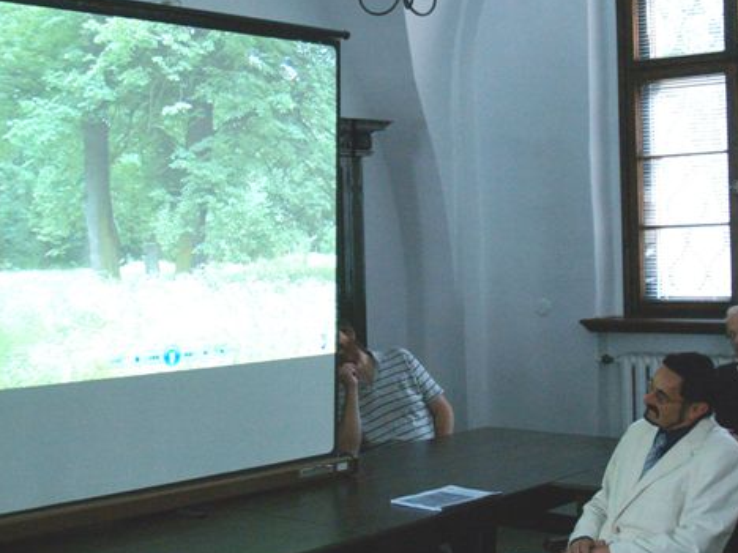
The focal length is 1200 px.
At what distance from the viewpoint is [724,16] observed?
5940 mm

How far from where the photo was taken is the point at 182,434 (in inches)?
146

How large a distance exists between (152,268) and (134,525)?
766mm

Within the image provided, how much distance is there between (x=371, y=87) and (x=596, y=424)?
2.16 metres

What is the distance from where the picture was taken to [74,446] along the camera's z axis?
3.45 meters

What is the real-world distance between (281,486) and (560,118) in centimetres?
317

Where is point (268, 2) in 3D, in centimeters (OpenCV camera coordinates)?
(-50, -136, 598)

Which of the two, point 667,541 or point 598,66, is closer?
point 667,541

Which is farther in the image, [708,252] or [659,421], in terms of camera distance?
[708,252]

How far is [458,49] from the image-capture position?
6.55 metres

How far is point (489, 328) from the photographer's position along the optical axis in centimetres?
670

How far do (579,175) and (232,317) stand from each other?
116 inches

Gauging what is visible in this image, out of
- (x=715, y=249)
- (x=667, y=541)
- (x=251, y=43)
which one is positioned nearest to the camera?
(x=667, y=541)

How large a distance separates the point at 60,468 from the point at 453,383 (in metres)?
3.54

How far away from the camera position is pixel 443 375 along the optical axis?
664 centimetres

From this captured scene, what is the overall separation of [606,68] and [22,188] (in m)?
3.79

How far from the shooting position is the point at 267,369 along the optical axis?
3978mm

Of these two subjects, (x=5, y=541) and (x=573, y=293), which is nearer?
(x=5, y=541)

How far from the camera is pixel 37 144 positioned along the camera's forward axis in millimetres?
3371

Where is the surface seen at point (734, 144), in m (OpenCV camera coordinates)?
(1.81, -0.66, 5.92)

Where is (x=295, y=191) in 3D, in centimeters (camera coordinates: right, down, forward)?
(-25, -29, 411)

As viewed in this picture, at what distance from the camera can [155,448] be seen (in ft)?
11.9

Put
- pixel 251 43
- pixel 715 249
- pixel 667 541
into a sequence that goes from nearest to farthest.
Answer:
pixel 667 541
pixel 251 43
pixel 715 249
